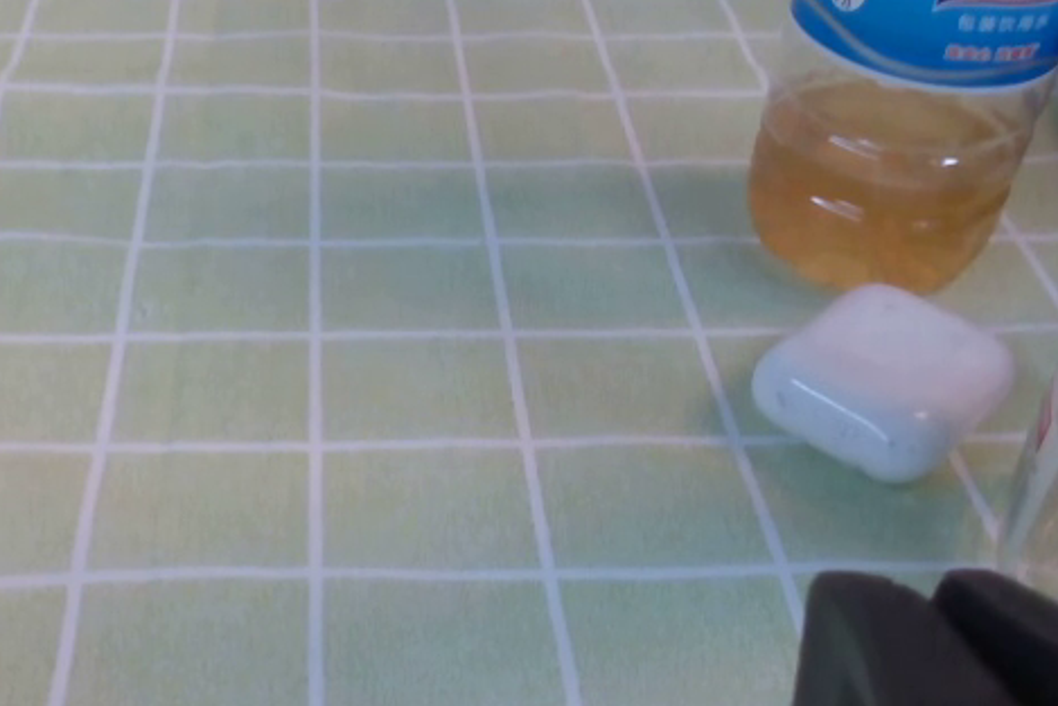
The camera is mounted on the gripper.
Operator: Planning a pinch grasp on the white case at (883, 380): how wide is it in cm? Reply in plain English.
Robot: Somewhere near 4.3 centimeters.
